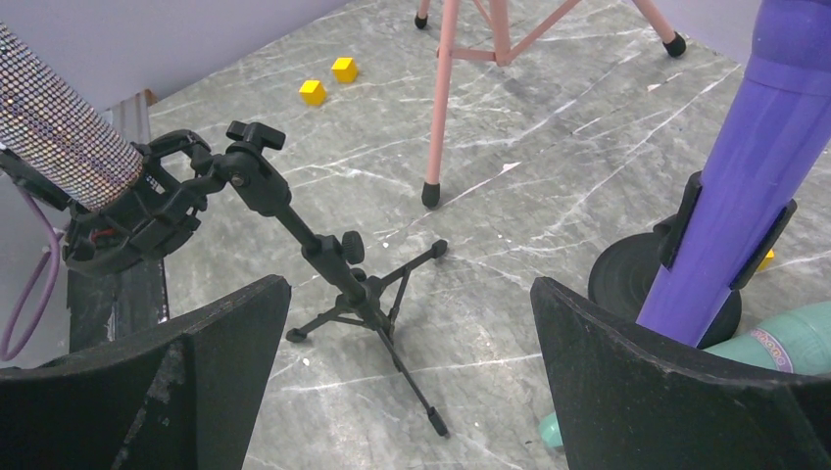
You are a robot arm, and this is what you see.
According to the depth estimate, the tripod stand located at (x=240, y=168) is 8.0in from the camera.
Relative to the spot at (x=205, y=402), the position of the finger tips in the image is higher.
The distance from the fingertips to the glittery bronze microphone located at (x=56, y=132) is 7.0in.
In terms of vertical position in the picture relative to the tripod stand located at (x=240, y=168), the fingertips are further down.
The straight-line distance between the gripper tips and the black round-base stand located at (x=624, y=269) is 11.2in.
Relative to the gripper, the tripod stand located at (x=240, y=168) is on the left.
